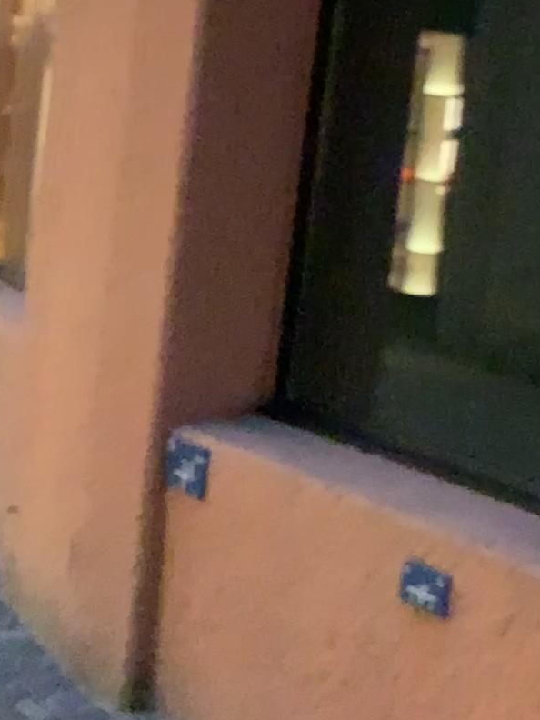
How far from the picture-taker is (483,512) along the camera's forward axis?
2528mm

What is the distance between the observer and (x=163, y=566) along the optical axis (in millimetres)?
3136

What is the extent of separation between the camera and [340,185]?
313 cm

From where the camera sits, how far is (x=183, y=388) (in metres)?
3.14

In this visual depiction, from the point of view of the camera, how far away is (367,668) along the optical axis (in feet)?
8.54

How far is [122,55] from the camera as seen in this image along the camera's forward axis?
3194 millimetres

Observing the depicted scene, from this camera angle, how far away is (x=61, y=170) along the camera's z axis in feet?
11.2

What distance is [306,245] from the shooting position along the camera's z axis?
3212 mm

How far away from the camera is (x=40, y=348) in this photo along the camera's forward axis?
3.54 metres
